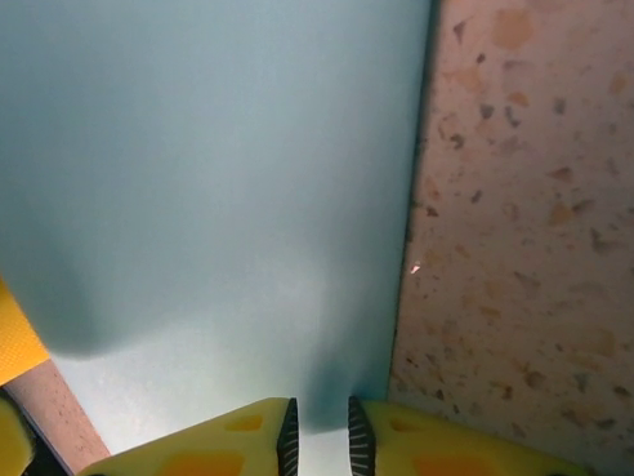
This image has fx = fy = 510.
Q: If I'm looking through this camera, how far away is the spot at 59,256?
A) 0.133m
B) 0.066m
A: A
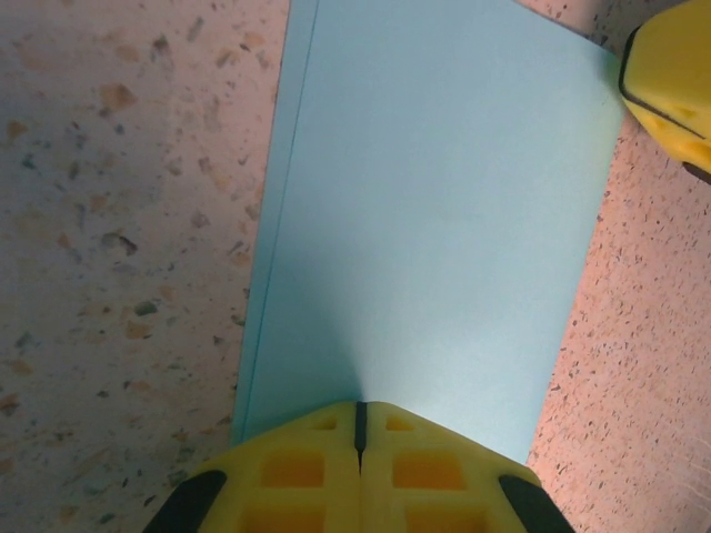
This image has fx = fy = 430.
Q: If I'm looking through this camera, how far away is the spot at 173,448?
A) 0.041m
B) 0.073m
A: B
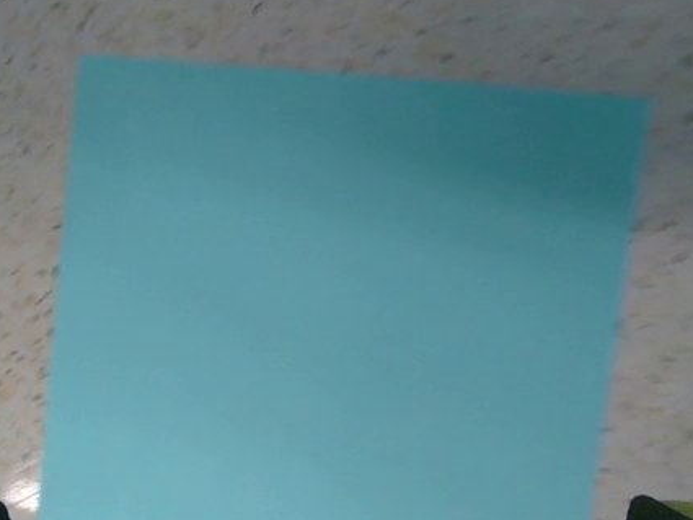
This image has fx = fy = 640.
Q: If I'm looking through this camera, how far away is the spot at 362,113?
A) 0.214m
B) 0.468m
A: A
